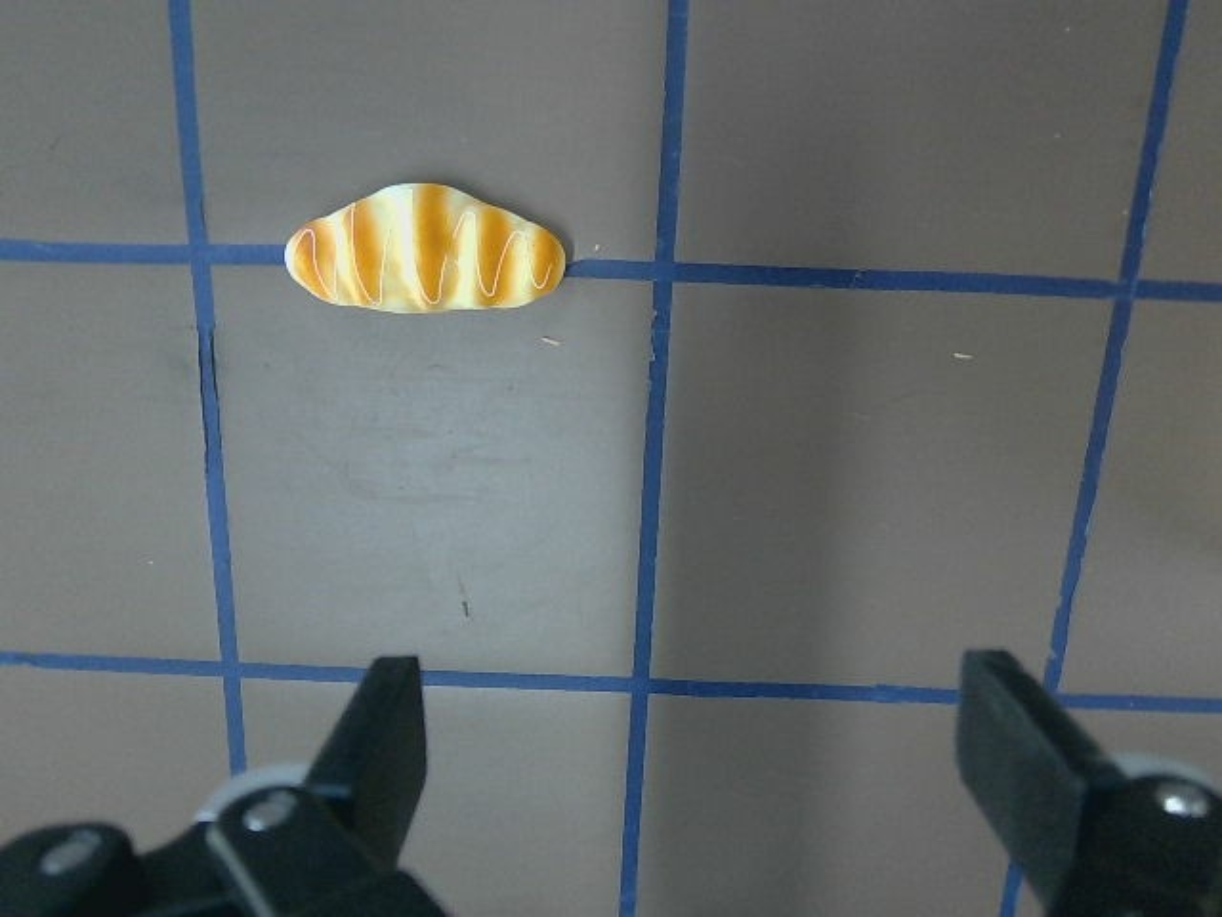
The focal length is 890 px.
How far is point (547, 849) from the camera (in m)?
0.551
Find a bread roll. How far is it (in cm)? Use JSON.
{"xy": [426, 249], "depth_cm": 42.2}
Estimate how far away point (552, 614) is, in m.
0.509
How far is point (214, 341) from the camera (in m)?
0.468
